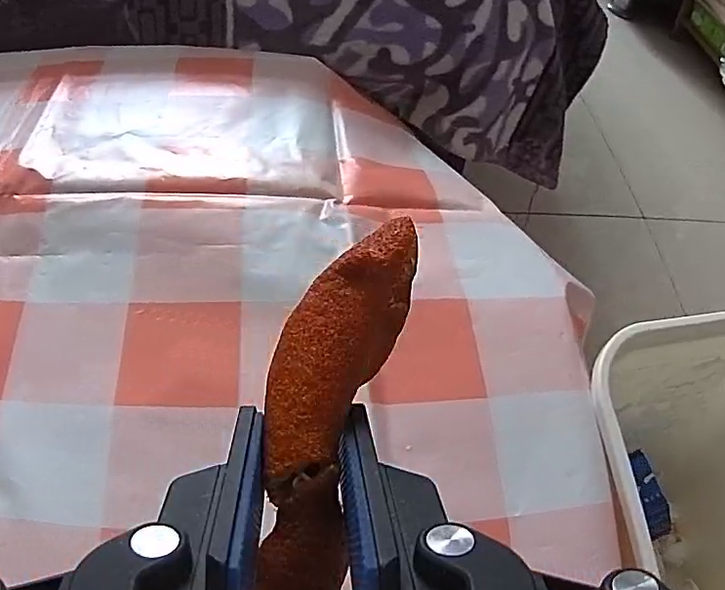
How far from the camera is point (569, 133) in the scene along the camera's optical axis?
82.8 centimetres

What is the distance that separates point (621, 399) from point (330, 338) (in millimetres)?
300

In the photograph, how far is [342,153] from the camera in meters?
0.36

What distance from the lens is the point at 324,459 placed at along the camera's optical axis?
107 millimetres

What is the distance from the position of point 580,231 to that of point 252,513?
696mm

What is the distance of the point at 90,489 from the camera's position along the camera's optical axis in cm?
22.5

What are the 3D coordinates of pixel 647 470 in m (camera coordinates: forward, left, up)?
(0.446, -0.239, -0.145)

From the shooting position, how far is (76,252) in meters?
0.29

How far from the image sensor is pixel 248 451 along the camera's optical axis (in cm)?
10.3

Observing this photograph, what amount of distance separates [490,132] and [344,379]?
0.41m

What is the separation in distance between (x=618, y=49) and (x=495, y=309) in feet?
3.13

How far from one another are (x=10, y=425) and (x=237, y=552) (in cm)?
21.4

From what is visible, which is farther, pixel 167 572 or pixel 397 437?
pixel 397 437

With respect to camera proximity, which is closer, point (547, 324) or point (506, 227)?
point (547, 324)

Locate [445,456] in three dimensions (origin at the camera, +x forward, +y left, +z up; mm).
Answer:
(252, -37, -70)

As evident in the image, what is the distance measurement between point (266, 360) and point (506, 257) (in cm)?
14.5

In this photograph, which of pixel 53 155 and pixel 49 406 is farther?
pixel 53 155

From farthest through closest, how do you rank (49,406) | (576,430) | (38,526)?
(576,430) → (49,406) → (38,526)

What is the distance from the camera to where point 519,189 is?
0.74 meters

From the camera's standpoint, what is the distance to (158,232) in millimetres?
302

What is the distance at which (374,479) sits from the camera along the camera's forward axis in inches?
3.68

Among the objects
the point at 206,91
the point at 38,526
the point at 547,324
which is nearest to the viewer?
the point at 38,526

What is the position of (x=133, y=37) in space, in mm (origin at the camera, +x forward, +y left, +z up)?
(436, 185, 212)
